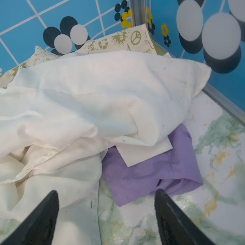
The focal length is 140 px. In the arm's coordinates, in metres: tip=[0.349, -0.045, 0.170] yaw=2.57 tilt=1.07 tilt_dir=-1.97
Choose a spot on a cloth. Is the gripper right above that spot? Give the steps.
Cloth: at (149, 167)
Spot straight below the gripper: (132, 206)
Offset right in the image: about 0.035 m
Offset up in the image: about 0.047 m
Image right, in the arm's axes = (cos(yaw), sin(yaw)) = (cos(2.57), sin(2.57)) = (-0.841, 0.541)
Image up, in the arm's axes = (-sin(yaw), cos(yaw)) = (-0.541, -0.841)
Move = offset right * image right + offset up * image up = 0.035 * (-0.841, 0.541) + 0.047 * (-0.541, -0.841) = (-0.055, -0.021) m
New position = tip + move = (0.349, -0.045) + (-0.055, -0.021) = (0.294, -0.066) m
Distance to move = sqrt((-0.055)^2 + (-0.021)^2) = 0.059 m
Lined up (within 0.02 m)? 0.059 >= 0.02, so no
